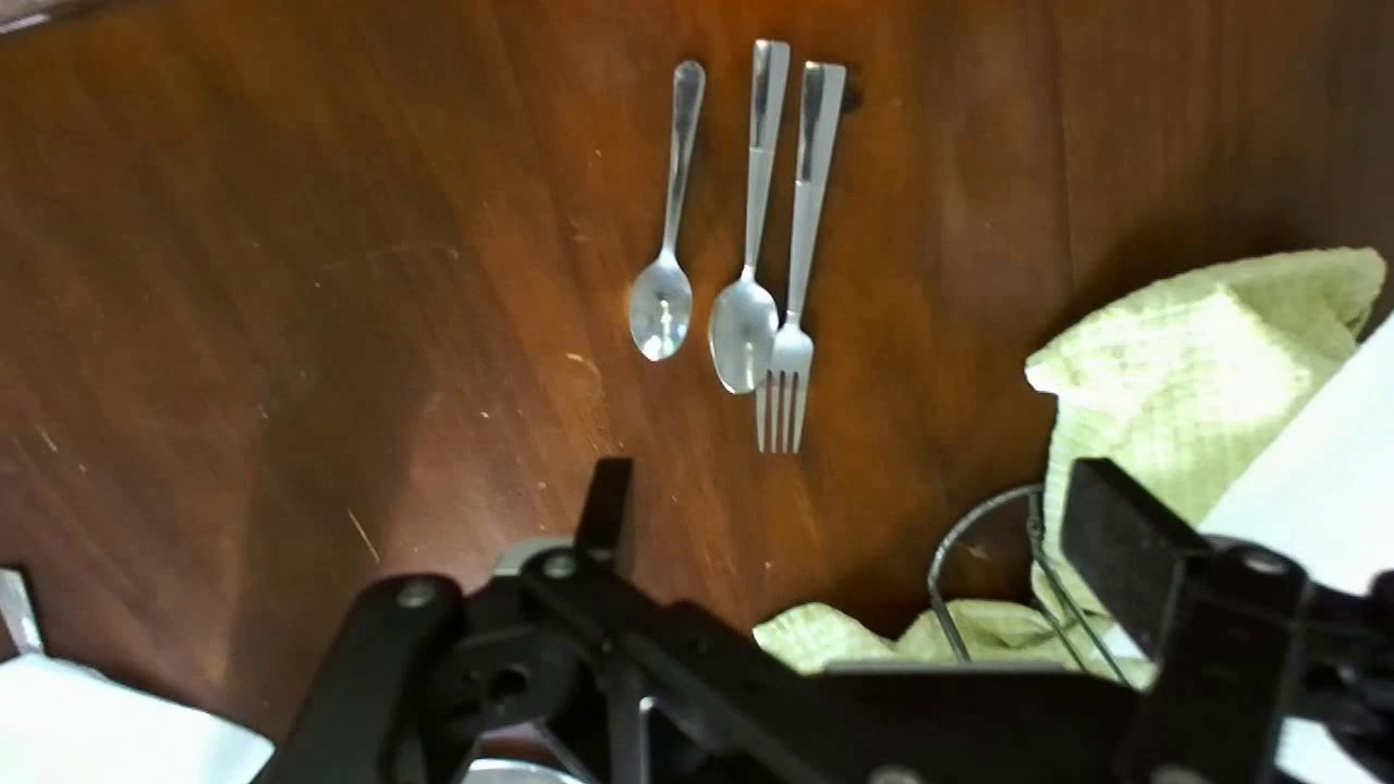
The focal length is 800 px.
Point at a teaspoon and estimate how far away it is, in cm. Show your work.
Position in the image: (660, 310)
Edges: (656, 361), (673, 74)
Size in pixels = √((673 - 656)² + (361 - 74)²) = 288 px
Real size ≈ 13.8 cm
Depth = focal length × real size / size in pixels = 800 × 13.8 / 288 = 38.3 cm
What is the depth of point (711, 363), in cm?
41.6
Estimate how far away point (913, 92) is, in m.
0.366
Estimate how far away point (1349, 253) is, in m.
0.374
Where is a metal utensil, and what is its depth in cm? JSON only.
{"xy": [17, 611], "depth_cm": 45.1}
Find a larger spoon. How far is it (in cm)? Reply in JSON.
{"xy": [745, 332], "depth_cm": 40.4}
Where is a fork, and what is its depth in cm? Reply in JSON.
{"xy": [804, 245], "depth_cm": 38.9}
